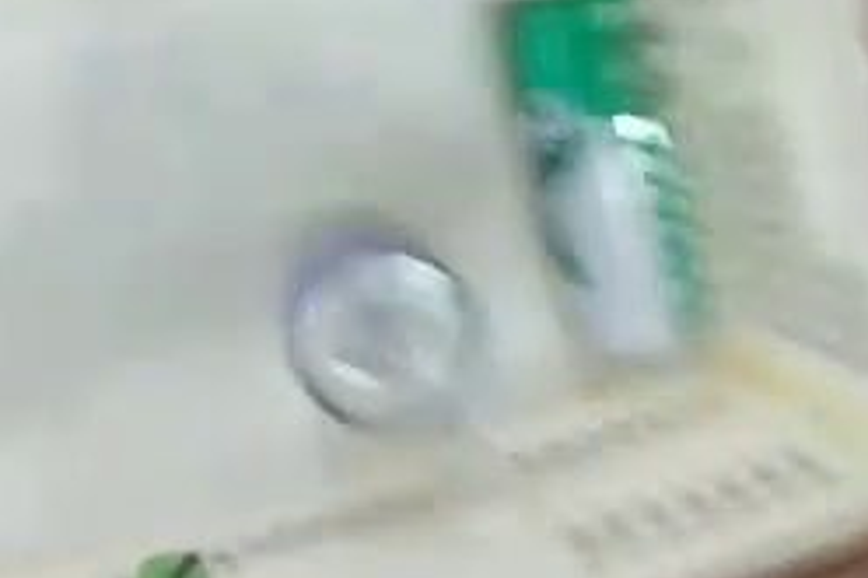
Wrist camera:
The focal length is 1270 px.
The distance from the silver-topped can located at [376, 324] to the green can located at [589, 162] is 0.12 m.
